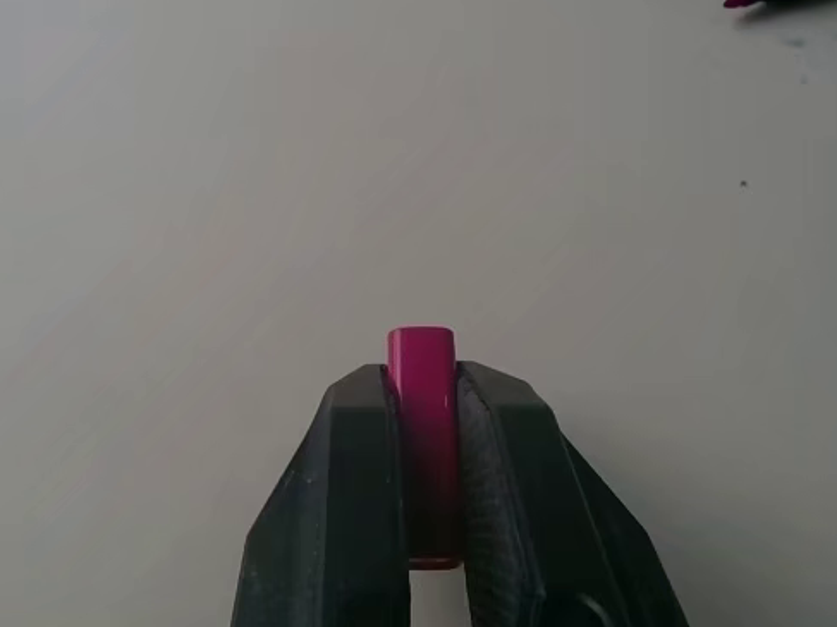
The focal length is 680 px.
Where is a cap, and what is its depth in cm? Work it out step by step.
Location: (425, 370)
Edges: (420, 326), (427, 567)
Span in pixels = √((427 − 420)² + (567 − 326)²) = 241 px
Physical span ≈ 3.2 cm
Depth = focal length × physical span / span in pixels = 680 × 3.2 / 241 = 9.0 cm
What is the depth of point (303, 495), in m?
0.07
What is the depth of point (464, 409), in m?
0.09
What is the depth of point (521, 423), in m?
0.07
